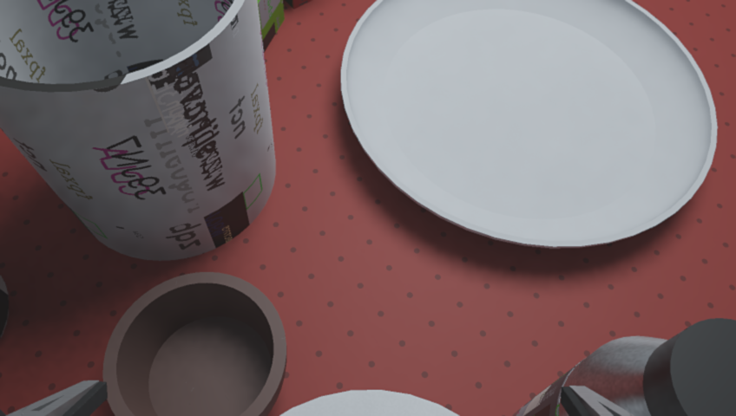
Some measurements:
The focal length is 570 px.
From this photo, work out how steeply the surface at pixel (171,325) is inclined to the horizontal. 79°
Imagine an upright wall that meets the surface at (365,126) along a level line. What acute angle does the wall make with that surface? 54°
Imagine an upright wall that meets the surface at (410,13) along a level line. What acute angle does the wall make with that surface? 60°
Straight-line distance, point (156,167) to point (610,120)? 23.5 centimeters
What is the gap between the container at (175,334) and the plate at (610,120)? 8.0 centimeters
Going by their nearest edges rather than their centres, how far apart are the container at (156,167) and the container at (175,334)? 2.3 centimeters
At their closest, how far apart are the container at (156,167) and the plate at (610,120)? 3.8 centimeters
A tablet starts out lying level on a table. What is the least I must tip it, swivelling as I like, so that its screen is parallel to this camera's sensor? 31°
